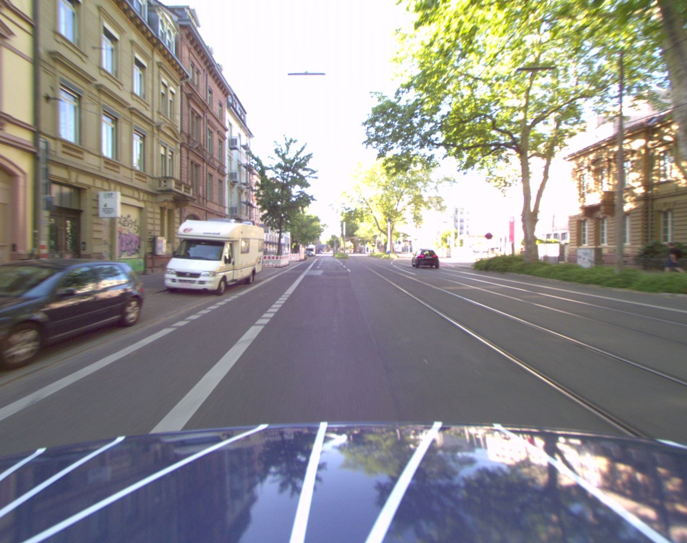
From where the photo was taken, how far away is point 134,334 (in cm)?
683

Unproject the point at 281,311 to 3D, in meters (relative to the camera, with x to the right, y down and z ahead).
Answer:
(-1.72, 1.09, 9.19)

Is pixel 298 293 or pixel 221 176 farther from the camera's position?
pixel 221 176

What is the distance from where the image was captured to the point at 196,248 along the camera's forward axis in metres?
13.1

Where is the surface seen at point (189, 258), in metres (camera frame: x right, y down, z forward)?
(-6.15, -0.55, 13.03)

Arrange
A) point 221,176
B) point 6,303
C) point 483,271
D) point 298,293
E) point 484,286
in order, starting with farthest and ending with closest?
point 221,176, point 483,271, point 484,286, point 298,293, point 6,303

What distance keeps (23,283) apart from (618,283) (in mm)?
17975

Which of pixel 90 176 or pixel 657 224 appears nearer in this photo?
pixel 90 176

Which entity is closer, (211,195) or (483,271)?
(483,271)

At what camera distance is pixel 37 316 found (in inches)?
181

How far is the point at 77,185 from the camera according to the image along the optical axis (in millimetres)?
12523

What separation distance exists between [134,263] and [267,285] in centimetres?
717

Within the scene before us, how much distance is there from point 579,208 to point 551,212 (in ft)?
154

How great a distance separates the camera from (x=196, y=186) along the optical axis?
24.3m

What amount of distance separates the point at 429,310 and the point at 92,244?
1371 centimetres

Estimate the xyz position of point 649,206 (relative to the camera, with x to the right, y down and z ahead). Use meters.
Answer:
(21.68, -4.73, 25.21)

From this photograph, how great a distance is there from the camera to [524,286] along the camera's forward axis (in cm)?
1466

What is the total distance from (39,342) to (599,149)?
1469 inches

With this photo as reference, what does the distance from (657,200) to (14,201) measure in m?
35.8

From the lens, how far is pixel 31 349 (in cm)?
457

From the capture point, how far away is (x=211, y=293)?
1138 cm

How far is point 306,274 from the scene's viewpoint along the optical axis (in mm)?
22278

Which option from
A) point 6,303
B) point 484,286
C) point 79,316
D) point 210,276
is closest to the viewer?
point 6,303
